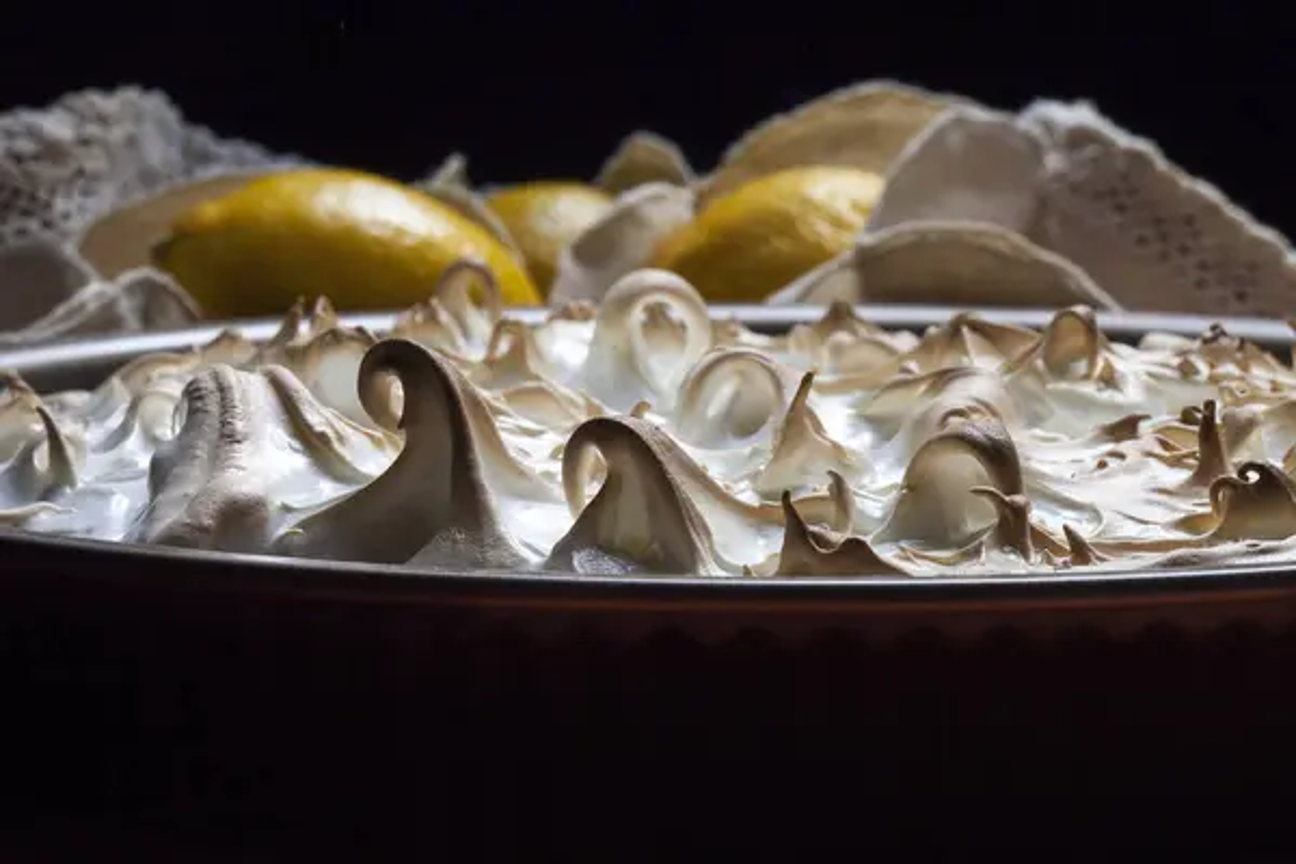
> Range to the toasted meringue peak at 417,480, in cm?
46.6 centimetres.
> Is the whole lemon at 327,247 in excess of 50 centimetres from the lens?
Yes.
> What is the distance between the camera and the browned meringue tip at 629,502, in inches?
17.8 inches.
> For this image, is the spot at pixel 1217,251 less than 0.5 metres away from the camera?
No.
